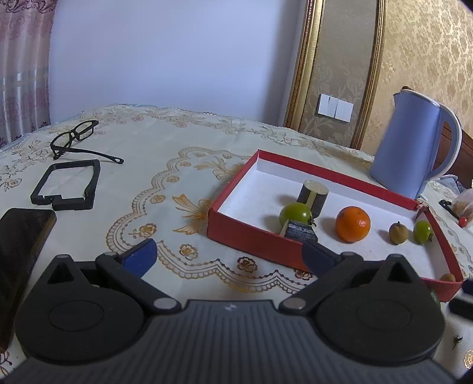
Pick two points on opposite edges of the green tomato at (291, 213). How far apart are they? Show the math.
Real span ≈ 3.2 cm
Edges: (279, 214), (310, 212)
Span in the image = sqrt((310 - 279)^2 + (214 - 212)^2) = 31 px
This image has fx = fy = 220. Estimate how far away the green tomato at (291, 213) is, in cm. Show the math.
Depth = focal length * real span / span in the image = 220 * 3.2 / 31 = 22.7 cm
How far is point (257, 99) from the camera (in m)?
0.906
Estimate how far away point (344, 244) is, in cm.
22.0
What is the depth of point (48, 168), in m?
0.244
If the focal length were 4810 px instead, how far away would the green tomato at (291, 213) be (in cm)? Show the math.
Depth = focal length * real span / span in the image = 4810 * 3.2 / 31 = 496.5 cm
